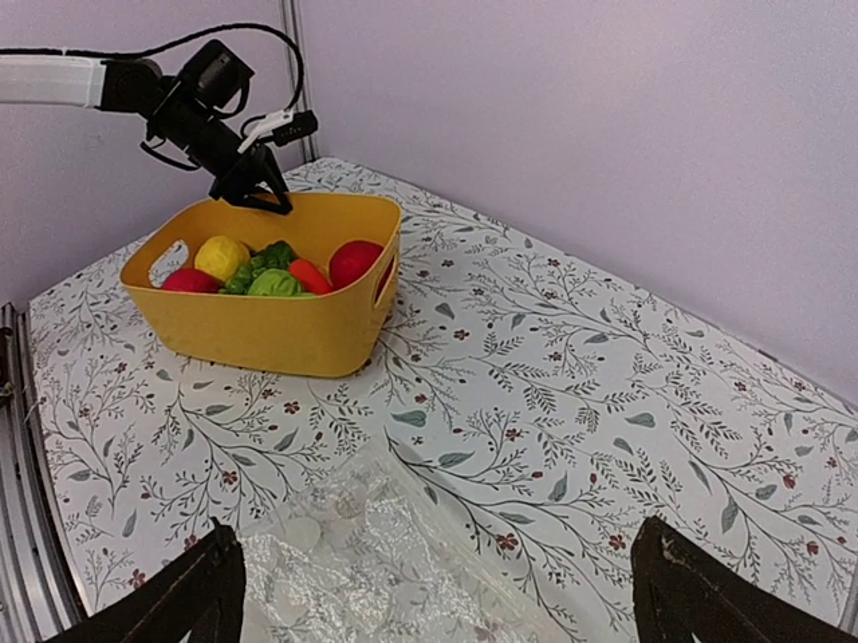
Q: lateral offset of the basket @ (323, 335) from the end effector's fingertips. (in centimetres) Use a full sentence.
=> Centering the tool tip on the basket calls for a sideways translation of 9.6 cm left.
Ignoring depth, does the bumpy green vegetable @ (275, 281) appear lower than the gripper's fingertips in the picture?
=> No.
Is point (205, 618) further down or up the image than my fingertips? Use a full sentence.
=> Point (205, 618) is further down in the image.
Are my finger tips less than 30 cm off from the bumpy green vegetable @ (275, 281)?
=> No
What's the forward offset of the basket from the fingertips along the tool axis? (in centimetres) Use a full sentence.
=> Looking down the gripper's axis, the fingertips are behind the basket by 29.8 cm.
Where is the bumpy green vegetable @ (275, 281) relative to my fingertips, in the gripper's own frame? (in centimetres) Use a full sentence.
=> The fingertips will meet the bumpy green vegetable @ (275, 281) after a gripper-frame move of 16.7 cm left, 7.8 cm down and 38.4 cm forward.
